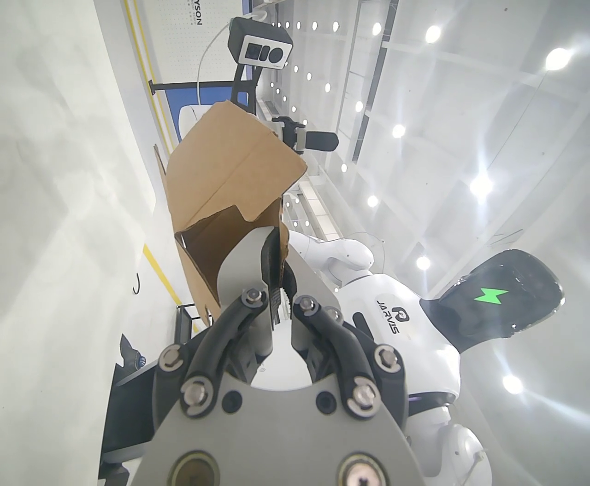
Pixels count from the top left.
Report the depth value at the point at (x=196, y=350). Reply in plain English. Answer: In camera coordinates, the point at (x=196, y=350) has a depth of 74 millimeters.
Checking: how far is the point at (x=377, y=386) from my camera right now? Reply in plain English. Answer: The distance between the camera and the point at (x=377, y=386) comes out to 63 millimeters.
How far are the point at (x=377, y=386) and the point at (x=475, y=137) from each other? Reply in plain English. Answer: Measured in 3D, the distance from the point at (x=377, y=386) to the point at (x=475, y=137) is 4859 millimeters.
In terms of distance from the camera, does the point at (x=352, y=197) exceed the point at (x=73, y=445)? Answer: Yep
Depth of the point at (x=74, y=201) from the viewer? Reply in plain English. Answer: From the viewpoint of this photo, the point at (x=74, y=201) is 294 millimeters away.
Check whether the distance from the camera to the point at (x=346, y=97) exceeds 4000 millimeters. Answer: Yep
